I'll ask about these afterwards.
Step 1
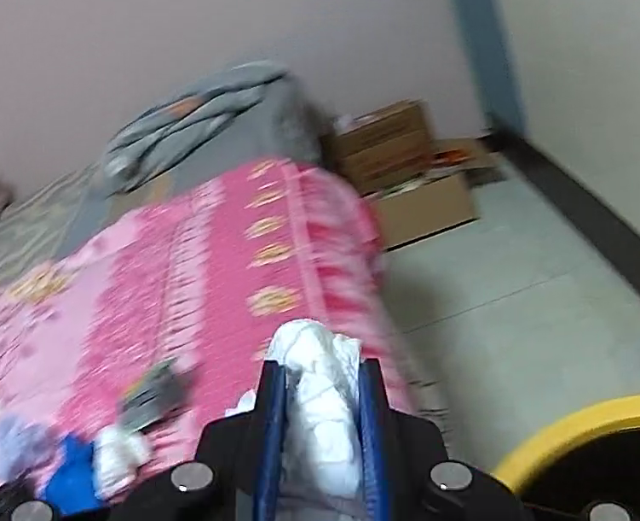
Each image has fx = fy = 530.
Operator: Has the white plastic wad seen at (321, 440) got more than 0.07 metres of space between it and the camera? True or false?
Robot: True.
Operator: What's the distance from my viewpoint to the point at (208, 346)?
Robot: Approximately 0.544 metres.
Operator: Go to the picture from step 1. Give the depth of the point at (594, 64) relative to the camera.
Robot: Approximately 0.918 metres.
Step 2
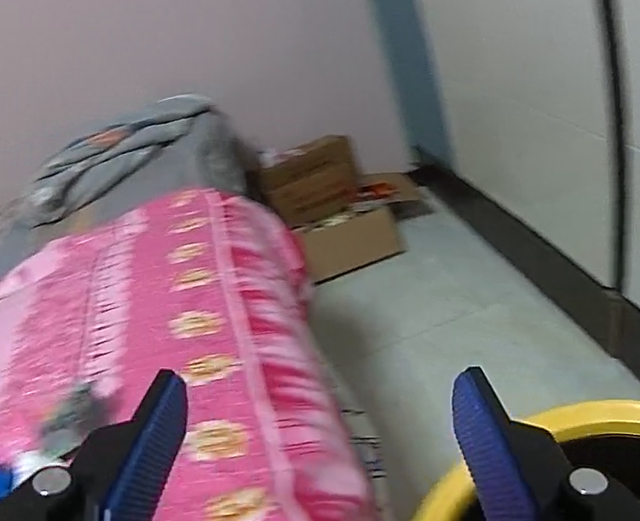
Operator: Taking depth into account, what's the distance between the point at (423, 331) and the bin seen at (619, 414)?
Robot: Approximately 0.973 metres.
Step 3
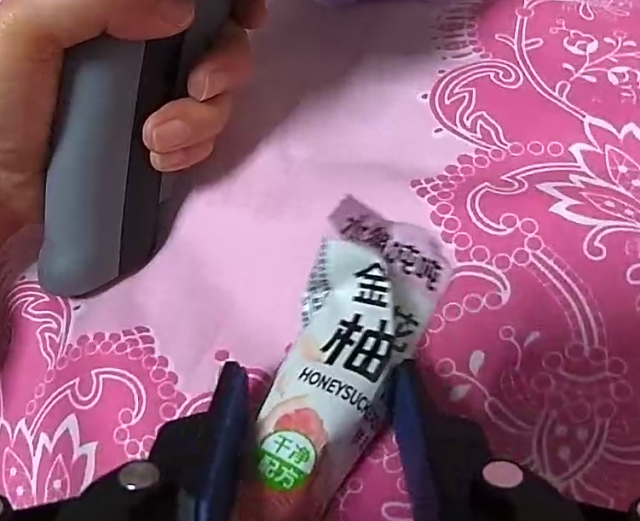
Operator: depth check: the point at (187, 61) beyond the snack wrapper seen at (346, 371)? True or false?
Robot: True.
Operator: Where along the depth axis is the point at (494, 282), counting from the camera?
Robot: Approximately 0.130 metres.
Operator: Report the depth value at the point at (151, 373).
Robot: Approximately 0.139 metres.
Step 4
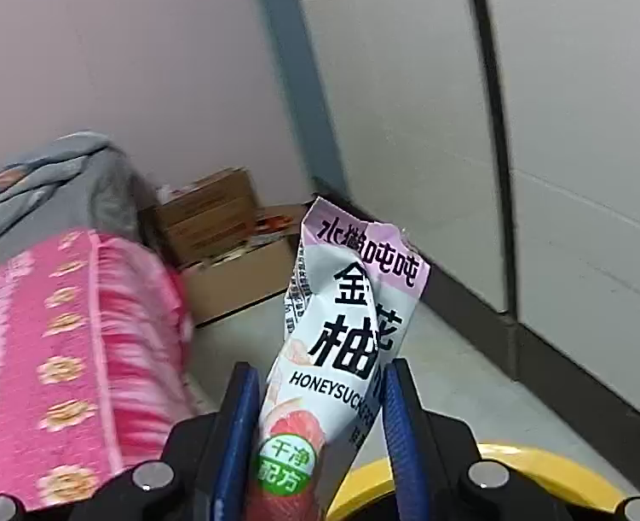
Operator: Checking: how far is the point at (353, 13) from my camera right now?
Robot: Approximately 1.062 metres.
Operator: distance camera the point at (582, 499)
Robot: Approximately 0.298 metres.
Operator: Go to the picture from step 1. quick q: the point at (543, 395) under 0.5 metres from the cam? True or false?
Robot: False.
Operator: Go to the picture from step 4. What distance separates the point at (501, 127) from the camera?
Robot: Approximately 0.777 metres.
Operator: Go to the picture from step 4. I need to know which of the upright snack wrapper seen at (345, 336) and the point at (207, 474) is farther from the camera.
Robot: The upright snack wrapper seen at (345, 336).
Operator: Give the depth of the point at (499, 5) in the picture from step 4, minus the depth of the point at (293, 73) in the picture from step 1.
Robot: -1.060 metres.
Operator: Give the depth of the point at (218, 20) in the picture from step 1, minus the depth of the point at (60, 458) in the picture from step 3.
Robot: 1.466 metres.
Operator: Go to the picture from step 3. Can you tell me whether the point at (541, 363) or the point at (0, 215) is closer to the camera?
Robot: The point at (541, 363).
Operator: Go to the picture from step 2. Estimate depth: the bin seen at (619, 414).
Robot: Approximately 0.342 metres.
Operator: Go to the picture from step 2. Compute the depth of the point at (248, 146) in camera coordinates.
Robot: Approximately 1.778 metres.
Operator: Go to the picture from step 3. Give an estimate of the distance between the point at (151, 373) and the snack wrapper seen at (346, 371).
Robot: Approximately 0.061 metres.
